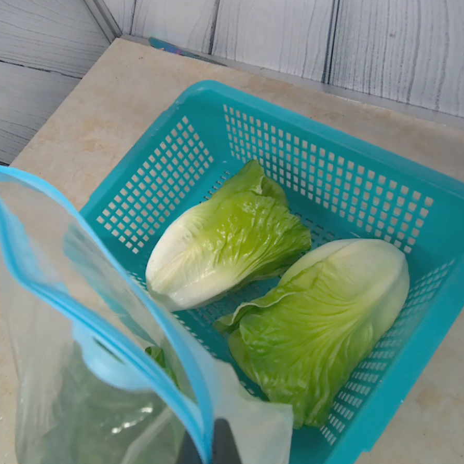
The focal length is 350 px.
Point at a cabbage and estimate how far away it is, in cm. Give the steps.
Location: (305, 331)
Edges: (256, 383), (407, 268)
Apparent span = √((407 - 256)² + (383 - 268)²) = 190 px
Real span ≈ 14.7 cm
Distance from the camera = focal length × real span / apparent span = 350 × 14.7 / 190 = 27.1 cm
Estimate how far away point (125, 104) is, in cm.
62.4
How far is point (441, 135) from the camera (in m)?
0.407
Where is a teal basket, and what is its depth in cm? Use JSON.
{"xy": [360, 191], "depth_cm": 33.5}
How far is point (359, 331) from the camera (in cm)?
26.2
